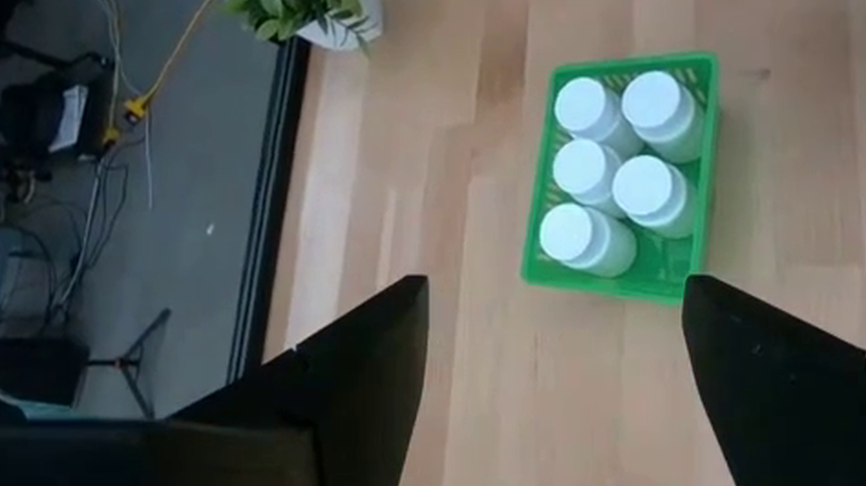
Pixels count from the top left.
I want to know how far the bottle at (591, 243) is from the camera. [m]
approximately 0.358 m
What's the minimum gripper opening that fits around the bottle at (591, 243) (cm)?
approximately 3.8 cm
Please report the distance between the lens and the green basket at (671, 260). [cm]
approximately 39.2 cm
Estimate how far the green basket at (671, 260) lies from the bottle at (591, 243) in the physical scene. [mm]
approximately 70 mm
